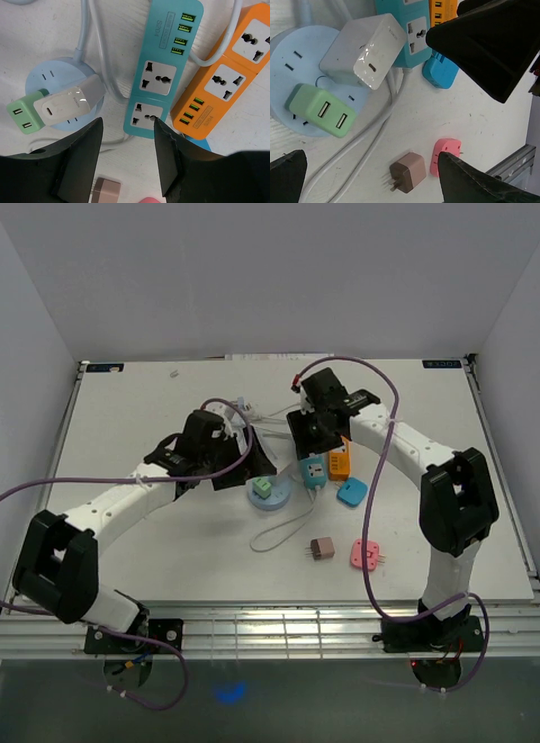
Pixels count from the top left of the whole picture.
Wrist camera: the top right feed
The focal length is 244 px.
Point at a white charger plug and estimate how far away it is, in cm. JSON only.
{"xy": [366, 50], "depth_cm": 17.6}
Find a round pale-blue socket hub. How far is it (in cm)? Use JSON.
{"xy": [280, 59], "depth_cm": 19.3}
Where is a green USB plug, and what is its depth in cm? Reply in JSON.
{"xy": [322, 111], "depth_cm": 17.9}
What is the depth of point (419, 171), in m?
0.35
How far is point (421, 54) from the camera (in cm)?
27.3
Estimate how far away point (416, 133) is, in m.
0.36
